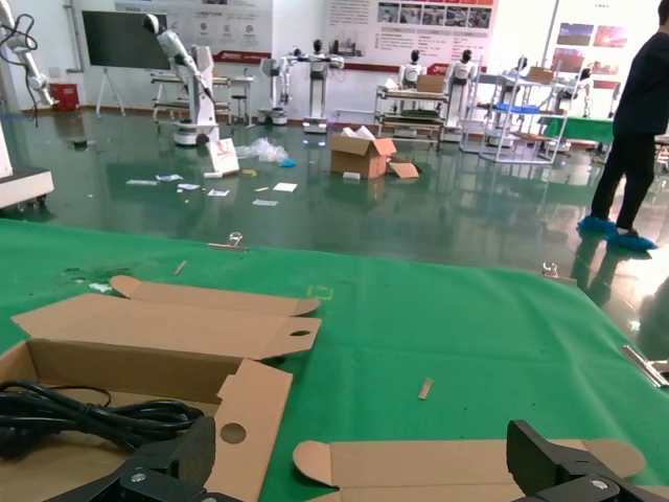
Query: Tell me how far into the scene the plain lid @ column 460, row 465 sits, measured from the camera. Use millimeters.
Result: Its depth is about 353 millimeters.
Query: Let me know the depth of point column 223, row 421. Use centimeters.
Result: I'd say 31.0 centimeters.
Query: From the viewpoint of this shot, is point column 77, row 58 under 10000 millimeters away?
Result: Yes.
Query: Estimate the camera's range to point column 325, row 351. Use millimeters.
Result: About 499 millimeters.
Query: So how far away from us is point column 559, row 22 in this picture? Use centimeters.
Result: Somewhere near 497.1 centimeters.
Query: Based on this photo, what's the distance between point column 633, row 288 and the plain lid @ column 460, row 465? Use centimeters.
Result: Roughly 257.6 centimeters.
